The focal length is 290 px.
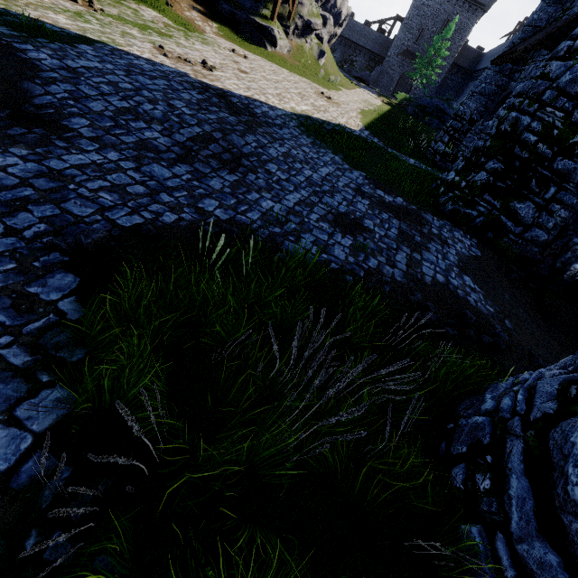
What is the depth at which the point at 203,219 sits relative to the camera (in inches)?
185

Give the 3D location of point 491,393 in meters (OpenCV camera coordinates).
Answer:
(2.48, 1.27, 3.53)

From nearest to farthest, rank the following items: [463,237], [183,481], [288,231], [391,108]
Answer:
[183,481] < [288,231] < [463,237] < [391,108]

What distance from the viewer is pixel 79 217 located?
3.62 meters

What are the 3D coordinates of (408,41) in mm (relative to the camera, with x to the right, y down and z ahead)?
(19189, -39754, 46344)

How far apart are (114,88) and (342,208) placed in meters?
5.73

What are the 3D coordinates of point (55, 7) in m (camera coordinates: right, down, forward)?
(-7.08, -8.53, 8.77)

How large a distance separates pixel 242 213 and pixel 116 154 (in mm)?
2320

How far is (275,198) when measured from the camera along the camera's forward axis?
6215 mm

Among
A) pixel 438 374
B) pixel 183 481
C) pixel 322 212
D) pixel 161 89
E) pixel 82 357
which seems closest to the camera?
pixel 183 481

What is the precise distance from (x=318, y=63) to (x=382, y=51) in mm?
35429

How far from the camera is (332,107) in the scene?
15.3 metres

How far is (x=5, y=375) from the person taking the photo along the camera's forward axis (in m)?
2.19

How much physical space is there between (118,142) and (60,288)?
11.8ft

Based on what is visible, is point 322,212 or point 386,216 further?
point 386,216

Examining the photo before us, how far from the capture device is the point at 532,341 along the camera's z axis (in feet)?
20.7

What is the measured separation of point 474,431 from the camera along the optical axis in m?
3.09

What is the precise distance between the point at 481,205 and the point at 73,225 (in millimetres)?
11167

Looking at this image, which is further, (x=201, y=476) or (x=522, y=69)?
(x=522, y=69)

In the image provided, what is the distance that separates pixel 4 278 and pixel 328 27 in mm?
35040

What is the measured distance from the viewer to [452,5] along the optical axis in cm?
4272

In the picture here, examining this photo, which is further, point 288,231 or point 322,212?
point 322,212

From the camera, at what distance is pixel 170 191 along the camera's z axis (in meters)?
4.87
